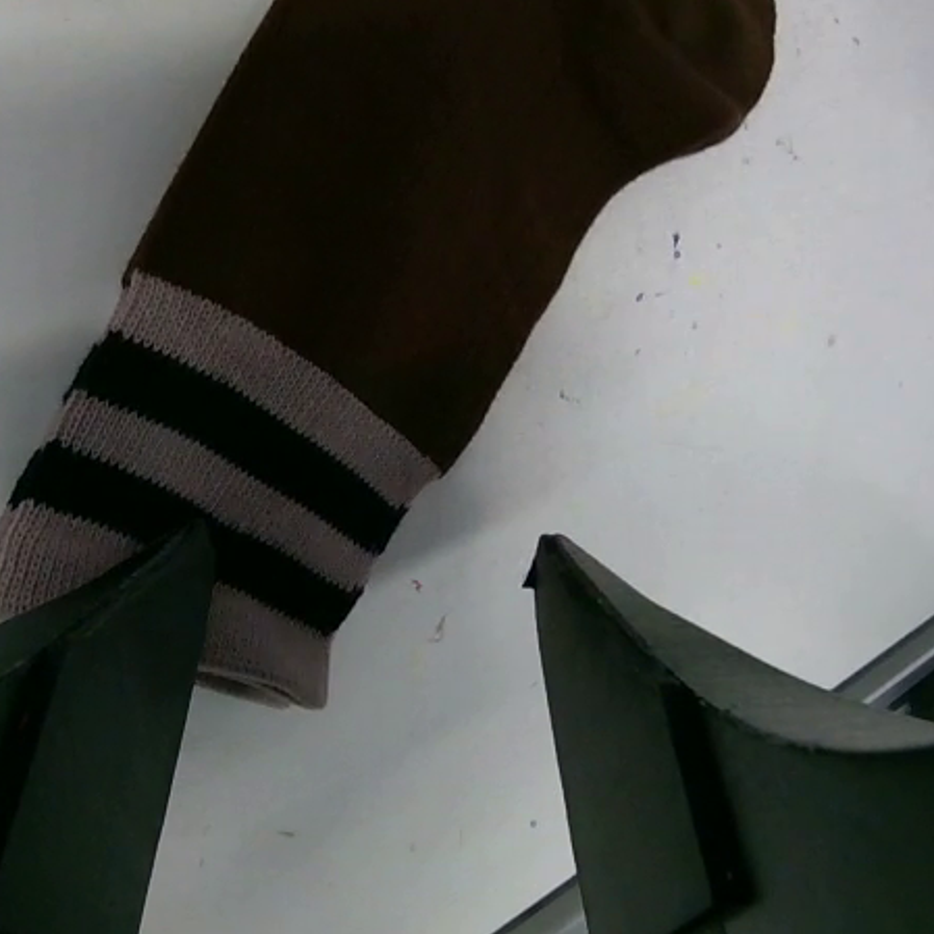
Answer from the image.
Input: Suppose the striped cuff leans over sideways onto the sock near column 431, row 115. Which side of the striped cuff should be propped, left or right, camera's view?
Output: right
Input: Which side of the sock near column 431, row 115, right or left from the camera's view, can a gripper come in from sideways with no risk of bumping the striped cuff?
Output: right
